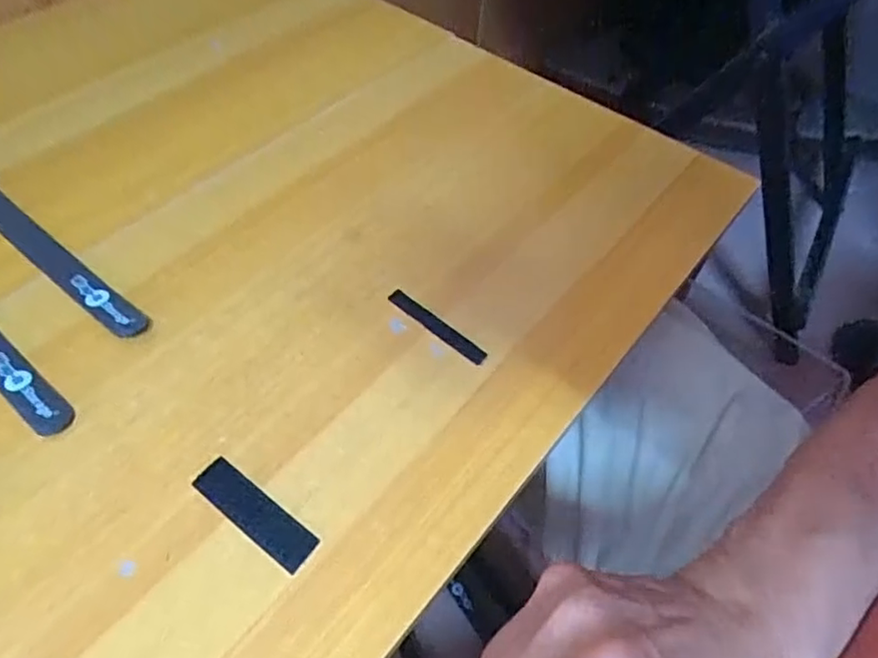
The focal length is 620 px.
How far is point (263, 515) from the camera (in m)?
0.295
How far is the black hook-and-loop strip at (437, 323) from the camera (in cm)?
36.7
